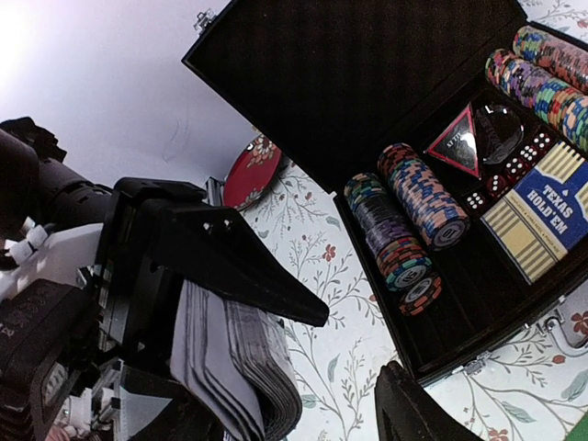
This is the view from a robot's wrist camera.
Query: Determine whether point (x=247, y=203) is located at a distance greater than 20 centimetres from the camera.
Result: Yes
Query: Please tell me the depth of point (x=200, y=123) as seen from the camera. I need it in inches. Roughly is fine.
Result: Around 24 inches
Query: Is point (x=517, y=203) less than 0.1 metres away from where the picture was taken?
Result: No
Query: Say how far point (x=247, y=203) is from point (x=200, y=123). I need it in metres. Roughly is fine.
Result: Around 0.24 metres
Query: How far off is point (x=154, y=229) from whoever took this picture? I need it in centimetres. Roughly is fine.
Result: Around 11 centimetres
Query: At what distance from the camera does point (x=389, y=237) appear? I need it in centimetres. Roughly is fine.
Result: Around 24 centimetres
